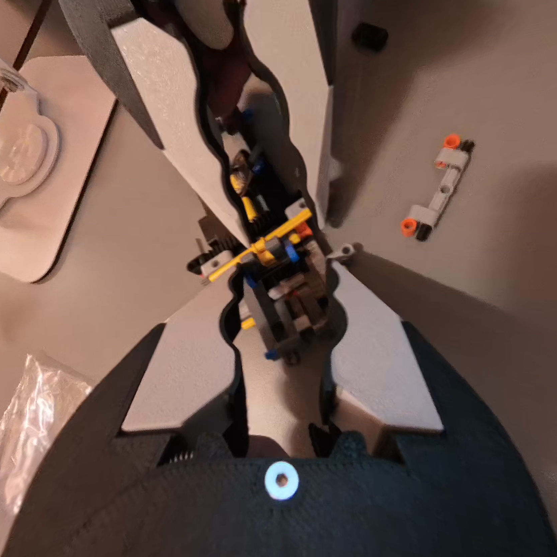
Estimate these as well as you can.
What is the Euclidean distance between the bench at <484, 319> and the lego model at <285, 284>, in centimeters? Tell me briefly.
Somewhere around 10.3 cm.
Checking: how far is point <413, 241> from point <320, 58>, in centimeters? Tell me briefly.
About 9.8 cm apart.
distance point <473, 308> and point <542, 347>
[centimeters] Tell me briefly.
~3.2 cm
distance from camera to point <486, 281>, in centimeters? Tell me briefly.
Close to 13.6 cm.
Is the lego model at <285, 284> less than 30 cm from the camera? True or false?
true
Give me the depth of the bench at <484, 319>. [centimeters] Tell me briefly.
13.3 cm.
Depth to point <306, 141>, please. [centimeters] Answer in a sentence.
The camera is 12.6 cm from point <306, 141>.
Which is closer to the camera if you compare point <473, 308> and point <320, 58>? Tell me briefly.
point <320, 58>
